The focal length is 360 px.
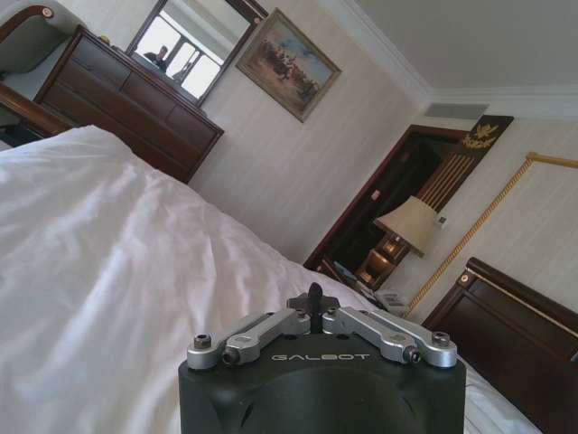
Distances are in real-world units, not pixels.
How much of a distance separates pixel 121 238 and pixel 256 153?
2.77 metres

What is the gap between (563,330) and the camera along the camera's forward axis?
1.64 meters

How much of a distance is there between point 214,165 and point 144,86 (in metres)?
0.95

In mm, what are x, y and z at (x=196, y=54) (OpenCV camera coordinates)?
(-777, -1372, 2922)

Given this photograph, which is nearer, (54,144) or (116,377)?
(116,377)

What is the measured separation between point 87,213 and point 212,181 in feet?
8.88

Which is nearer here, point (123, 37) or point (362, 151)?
point (123, 37)

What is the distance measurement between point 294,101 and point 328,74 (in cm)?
40.2

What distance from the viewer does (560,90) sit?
2.40 metres

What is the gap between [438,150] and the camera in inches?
136.81

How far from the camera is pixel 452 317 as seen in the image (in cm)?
211.3

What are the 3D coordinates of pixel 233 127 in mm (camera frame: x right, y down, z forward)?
(-517, -843, 3219)

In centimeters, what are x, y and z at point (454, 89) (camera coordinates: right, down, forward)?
(153.0, -122.4, 330.3)

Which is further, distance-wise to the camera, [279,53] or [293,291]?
[279,53]

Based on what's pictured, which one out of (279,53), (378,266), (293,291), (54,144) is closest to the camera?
(54,144)

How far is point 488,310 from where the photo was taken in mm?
1963

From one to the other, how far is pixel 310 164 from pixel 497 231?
1.82m

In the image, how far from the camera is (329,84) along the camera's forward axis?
332.5 centimetres

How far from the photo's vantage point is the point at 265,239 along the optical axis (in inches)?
143.66

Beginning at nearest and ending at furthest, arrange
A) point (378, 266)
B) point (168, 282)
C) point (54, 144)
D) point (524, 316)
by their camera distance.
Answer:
point (168, 282) < point (54, 144) < point (524, 316) < point (378, 266)

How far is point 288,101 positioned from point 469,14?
1.54m

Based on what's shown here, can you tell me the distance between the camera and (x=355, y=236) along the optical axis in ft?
12.39

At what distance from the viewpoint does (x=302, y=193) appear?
11.821ft
